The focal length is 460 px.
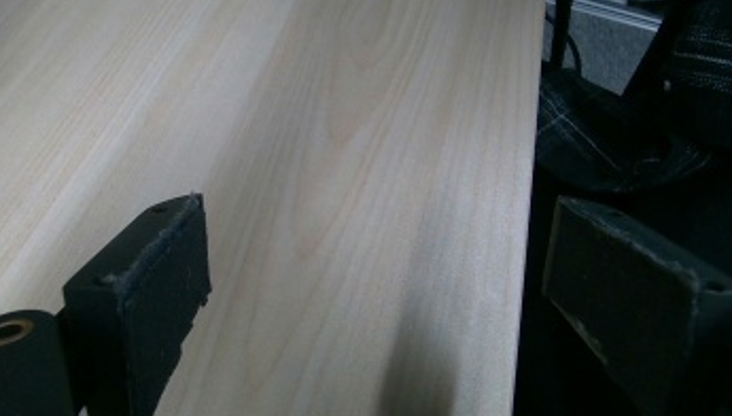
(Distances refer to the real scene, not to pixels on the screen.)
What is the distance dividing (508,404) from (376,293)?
4.7 cm

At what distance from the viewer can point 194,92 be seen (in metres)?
0.16

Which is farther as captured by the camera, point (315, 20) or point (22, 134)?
point (315, 20)

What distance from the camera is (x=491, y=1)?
0.20 metres

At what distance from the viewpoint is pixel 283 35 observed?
179 mm

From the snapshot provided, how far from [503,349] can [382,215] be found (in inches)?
2.10

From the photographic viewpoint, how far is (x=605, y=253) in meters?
0.08

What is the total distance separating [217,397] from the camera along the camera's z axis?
0.12 m

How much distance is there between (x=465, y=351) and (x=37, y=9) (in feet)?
0.65

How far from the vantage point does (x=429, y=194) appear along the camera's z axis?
15.6cm

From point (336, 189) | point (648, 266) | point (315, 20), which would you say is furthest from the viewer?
point (315, 20)

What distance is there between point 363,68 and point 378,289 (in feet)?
0.28

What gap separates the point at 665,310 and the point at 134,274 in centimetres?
7.7

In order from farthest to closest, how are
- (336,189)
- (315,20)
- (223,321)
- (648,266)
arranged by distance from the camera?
(315,20) > (336,189) > (223,321) > (648,266)

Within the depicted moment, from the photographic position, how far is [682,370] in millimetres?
67

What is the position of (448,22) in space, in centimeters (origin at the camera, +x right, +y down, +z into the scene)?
(3.5, -7.9, 19.4)

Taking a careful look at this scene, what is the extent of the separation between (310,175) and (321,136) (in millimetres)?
16

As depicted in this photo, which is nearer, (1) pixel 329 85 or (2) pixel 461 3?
(1) pixel 329 85

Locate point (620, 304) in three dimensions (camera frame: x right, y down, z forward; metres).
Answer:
(0.041, 0.016, 0.078)

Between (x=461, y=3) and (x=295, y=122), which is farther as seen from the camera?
(x=461, y=3)

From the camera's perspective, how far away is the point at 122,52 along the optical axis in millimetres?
165

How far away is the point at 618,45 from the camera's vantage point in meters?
1.09

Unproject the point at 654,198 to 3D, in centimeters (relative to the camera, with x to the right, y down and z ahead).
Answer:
(13.5, -0.5, 22.3)
